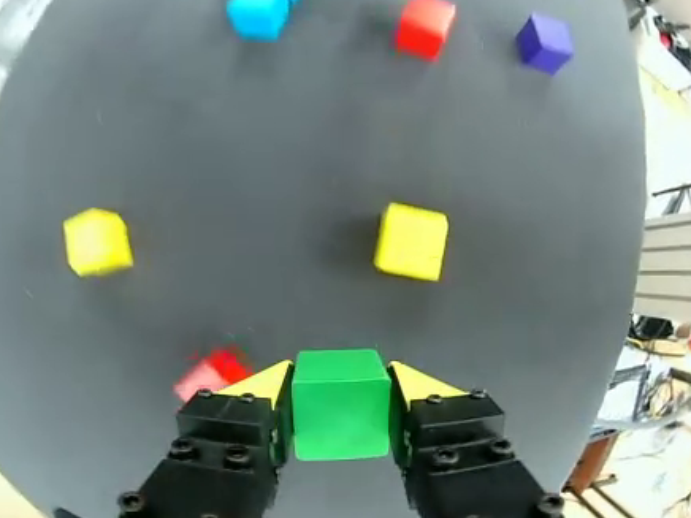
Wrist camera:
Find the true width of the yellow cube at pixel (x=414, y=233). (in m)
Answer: 0.033 m
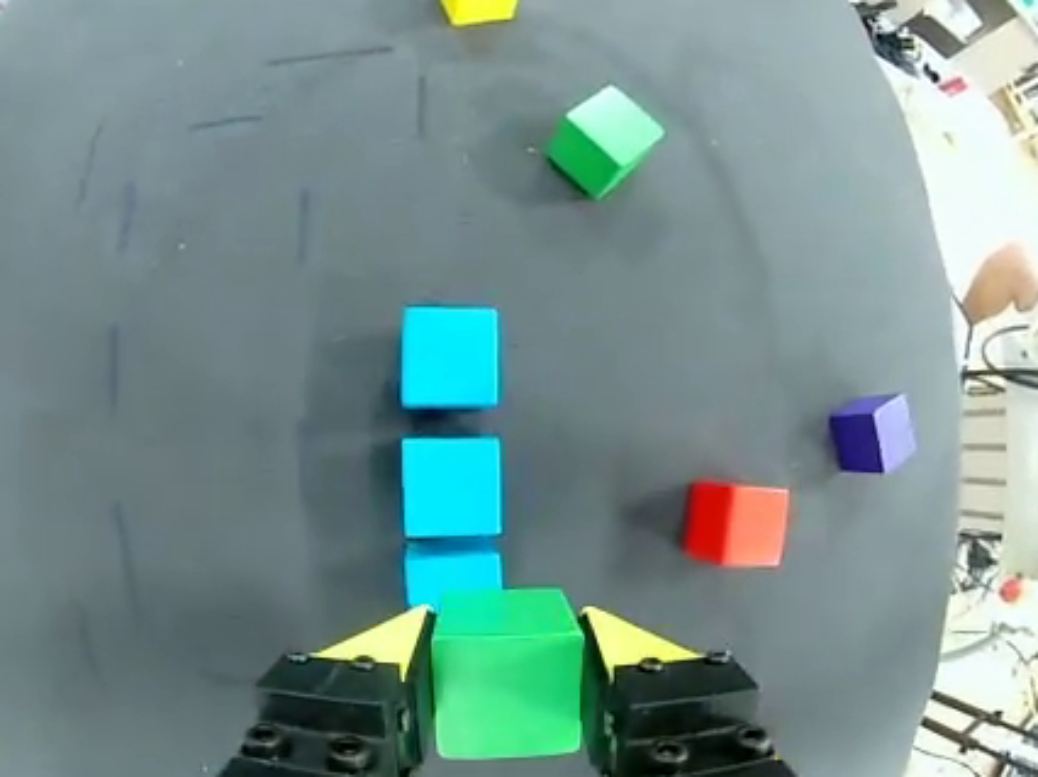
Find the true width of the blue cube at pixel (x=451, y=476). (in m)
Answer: 0.030 m
